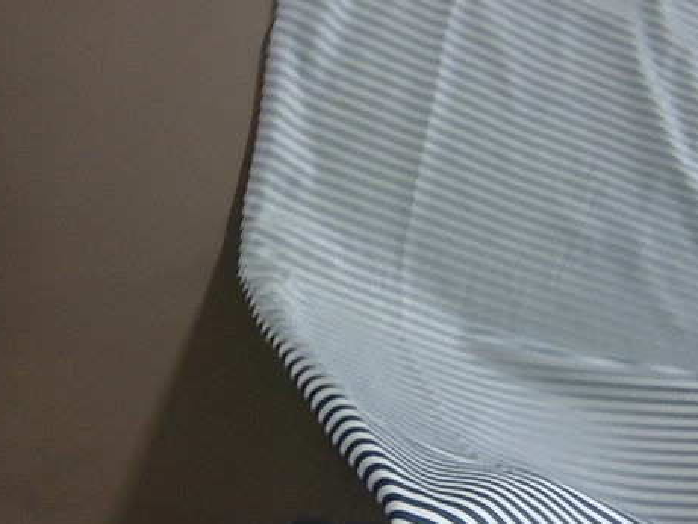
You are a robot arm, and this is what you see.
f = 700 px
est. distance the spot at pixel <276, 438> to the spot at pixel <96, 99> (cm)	16.9
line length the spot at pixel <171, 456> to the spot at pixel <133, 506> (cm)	2.5
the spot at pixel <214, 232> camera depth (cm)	31.5
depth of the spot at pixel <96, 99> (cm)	30.2
